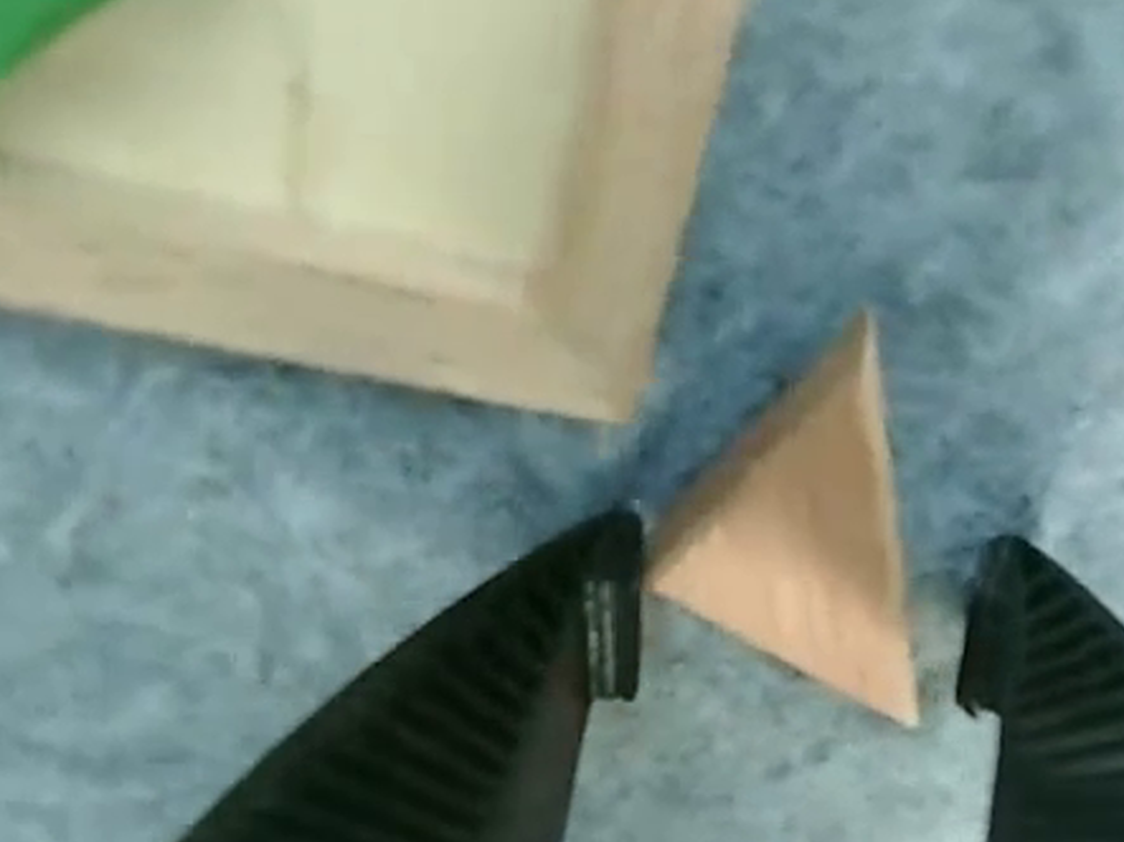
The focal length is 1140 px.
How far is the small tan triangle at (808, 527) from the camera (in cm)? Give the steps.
Actual size ≈ 2.3 cm
Edges: (651, 545), (895, 518)
Size in pixels = √((895 − 651)² + (545 − 518)²) = 245 px
Depth = focal length × actual size / size in pixels = 1140 × 2.3 / 245 = 10.7 cm
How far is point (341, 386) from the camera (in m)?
0.103
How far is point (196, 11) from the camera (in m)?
0.083
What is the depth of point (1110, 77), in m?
0.088
